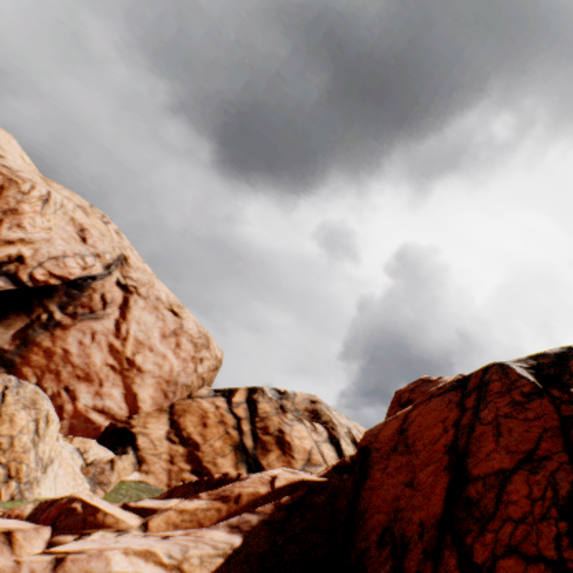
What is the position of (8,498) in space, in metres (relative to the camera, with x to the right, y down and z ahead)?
(-13.23, 10.15, 22.10)

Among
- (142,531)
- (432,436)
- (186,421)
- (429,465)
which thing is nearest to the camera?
(429,465)

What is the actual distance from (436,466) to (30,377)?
106ft

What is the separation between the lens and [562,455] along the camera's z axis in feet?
34.4

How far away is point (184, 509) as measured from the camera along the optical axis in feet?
56.8

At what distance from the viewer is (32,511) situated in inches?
713

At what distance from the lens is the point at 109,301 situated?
130 ft

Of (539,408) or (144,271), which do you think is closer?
(539,408)

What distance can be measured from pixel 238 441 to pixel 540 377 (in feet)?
94.2

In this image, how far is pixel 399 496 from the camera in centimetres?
1370

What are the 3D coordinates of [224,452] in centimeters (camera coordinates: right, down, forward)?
(-500, 1376, 3701)

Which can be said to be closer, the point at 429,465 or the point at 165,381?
the point at 429,465

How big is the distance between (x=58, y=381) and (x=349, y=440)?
1074 inches

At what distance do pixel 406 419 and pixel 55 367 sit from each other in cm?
3011

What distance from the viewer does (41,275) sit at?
35027 millimetres

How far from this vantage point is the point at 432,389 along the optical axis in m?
18.5

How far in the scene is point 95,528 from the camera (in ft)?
53.9

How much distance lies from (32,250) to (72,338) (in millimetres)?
7764

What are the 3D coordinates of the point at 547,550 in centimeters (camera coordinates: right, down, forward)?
(529, 533, 870)

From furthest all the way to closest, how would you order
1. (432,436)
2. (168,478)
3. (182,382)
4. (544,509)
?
1. (182,382)
2. (168,478)
3. (432,436)
4. (544,509)

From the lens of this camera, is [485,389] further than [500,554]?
Yes

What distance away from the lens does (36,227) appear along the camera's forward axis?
114 ft

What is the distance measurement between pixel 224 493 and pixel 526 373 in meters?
12.5
